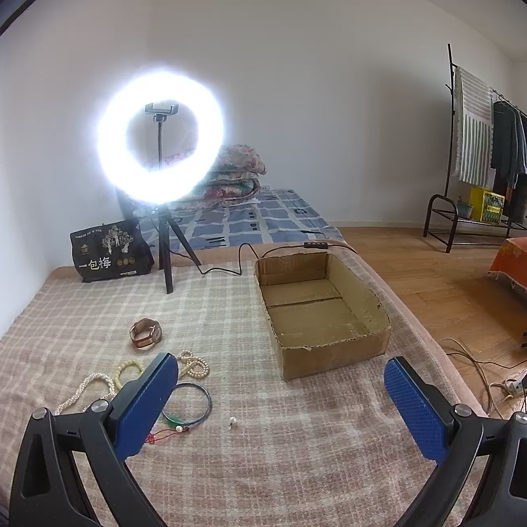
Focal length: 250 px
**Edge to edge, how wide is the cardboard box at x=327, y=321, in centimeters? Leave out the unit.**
18.7

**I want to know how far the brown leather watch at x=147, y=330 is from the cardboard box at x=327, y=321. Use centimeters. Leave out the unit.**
32.8

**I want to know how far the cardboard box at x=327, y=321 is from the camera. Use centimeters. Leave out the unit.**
42.6

